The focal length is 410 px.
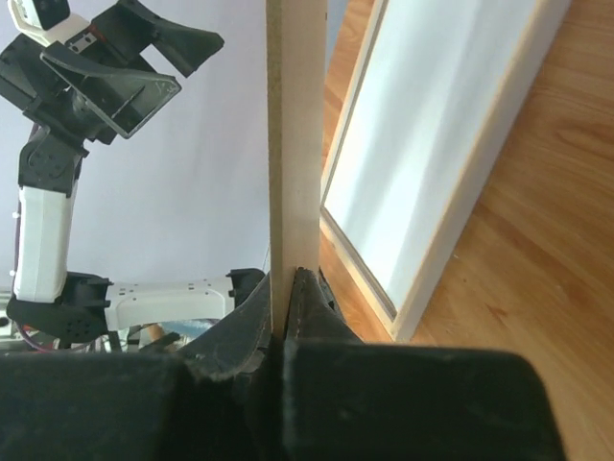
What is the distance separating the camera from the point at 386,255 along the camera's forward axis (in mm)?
541

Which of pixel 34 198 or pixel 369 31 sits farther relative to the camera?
pixel 369 31

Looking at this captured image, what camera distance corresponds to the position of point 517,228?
0.354 metres

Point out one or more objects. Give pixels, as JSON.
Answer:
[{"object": "board", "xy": [296, 143]}]

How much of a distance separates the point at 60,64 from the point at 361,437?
42.6cm

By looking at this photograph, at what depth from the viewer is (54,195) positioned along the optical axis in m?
0.498

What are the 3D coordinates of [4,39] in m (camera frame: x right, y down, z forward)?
(-0.515, -0.324, 0.684)

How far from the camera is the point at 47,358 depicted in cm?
3.3

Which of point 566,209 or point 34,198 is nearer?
point 566,209

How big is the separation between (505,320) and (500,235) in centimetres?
7.4

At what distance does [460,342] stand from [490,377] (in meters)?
0.404

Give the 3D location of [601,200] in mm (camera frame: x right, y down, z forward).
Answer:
(208, -21, 290)

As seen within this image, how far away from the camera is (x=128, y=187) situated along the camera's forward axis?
2.854 feet

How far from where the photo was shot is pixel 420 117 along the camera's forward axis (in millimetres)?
502

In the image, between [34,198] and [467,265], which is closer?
[467,265]

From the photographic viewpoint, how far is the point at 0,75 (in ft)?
1.396

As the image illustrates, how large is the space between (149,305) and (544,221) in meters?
0.541

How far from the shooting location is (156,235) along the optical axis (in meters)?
0.945
